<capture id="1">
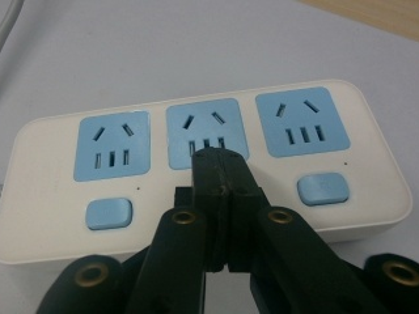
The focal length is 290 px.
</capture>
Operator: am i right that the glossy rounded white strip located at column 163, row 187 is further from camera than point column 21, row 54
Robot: No.
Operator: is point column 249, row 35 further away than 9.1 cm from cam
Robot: Yes.
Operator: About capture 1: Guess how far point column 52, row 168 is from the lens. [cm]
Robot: Roughly 12.1 cm.
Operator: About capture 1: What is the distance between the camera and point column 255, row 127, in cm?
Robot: Roughly 12.7 cm.
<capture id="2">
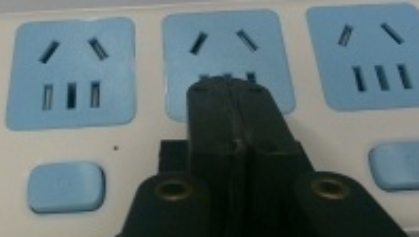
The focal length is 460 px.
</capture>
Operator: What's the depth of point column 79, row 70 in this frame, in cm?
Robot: Roughly 12.3 cm.
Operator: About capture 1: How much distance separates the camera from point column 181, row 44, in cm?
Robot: Roughly 19.8 cm.
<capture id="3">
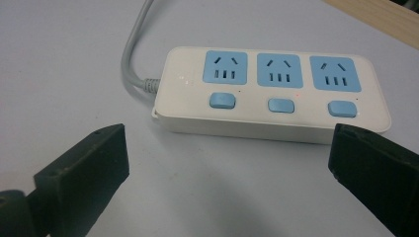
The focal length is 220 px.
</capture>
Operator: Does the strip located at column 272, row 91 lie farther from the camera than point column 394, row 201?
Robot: Yes.
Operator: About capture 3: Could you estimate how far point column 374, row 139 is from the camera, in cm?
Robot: Roughly 7.6 cm.
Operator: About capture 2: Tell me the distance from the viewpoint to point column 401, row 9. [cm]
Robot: Roughly 13.7 cm.
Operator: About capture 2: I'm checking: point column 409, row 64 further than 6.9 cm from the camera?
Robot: Yes.
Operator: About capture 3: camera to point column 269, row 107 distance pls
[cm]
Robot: Roughly 15.2 cm.
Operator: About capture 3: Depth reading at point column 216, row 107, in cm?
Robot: Roughly 15.4 cm.
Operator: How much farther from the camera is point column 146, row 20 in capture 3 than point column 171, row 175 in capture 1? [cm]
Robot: 13.2 cm.
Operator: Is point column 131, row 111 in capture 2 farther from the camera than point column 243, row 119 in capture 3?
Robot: No.
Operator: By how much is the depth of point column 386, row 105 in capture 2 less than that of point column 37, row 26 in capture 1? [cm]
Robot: 9.5 cm.
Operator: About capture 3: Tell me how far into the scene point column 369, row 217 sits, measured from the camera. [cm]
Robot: Roughly 14.1 cm.
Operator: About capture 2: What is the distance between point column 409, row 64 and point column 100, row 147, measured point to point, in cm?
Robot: Roughly 8.7 cm.
